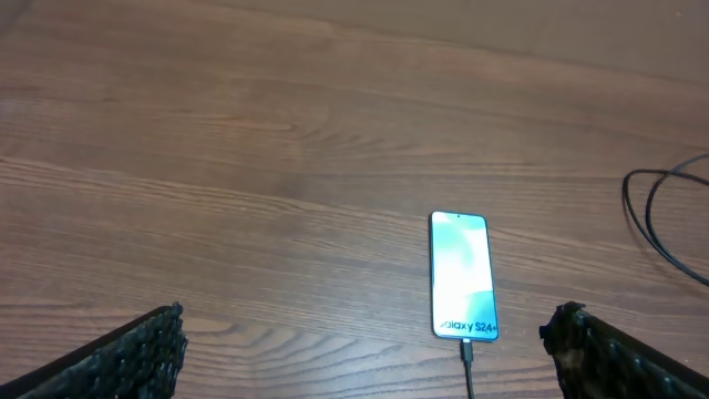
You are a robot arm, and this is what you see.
How far do I need to slide sideways to line up with the phone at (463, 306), in millimeters? Return JSON. Count left as positive. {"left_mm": -126}
how far do the fingers have to go forward to get to the phone
In millimeters, please. Return JSON. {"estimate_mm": 251}
